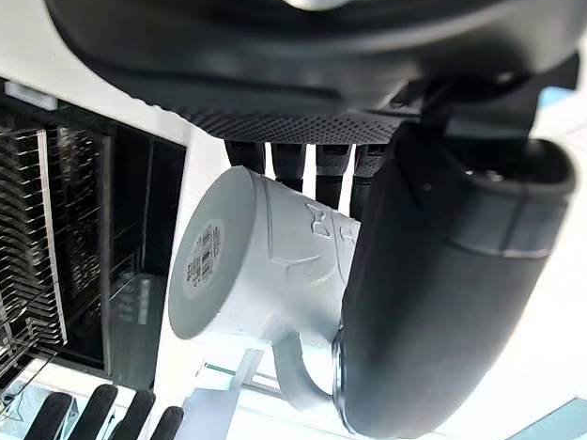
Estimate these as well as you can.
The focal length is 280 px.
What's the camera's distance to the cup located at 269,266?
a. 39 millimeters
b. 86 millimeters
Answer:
b
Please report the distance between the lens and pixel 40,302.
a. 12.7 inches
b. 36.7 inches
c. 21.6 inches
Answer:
c
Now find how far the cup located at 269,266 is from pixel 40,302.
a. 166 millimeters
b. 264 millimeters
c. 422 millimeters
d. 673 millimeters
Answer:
d
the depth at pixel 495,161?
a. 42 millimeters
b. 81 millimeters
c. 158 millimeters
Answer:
a
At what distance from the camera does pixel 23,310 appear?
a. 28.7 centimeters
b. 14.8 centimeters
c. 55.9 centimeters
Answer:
c
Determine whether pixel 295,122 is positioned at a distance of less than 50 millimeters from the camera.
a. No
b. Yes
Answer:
a
